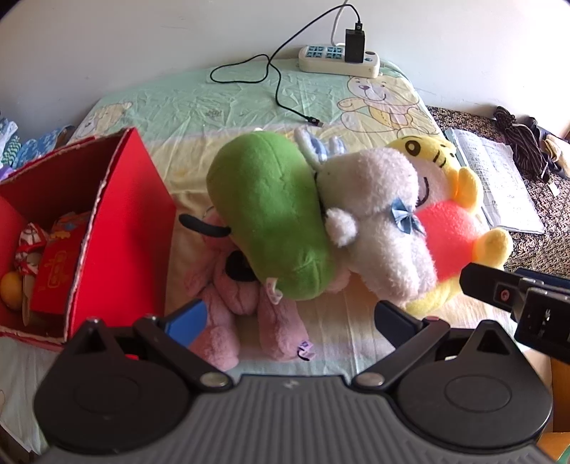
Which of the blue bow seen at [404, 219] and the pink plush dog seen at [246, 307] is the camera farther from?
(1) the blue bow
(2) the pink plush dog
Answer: 2
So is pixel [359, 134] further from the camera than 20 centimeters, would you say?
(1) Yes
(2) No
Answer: 1
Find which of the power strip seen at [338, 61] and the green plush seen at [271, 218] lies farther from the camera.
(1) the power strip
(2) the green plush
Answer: 1
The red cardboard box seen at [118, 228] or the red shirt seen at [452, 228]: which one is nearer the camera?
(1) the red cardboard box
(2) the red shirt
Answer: 1
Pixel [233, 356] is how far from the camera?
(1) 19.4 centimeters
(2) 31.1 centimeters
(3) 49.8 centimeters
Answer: 1
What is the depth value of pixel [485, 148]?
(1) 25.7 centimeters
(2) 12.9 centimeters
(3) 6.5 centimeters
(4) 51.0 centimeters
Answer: 4
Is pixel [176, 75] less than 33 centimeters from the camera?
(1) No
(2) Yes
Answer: 1
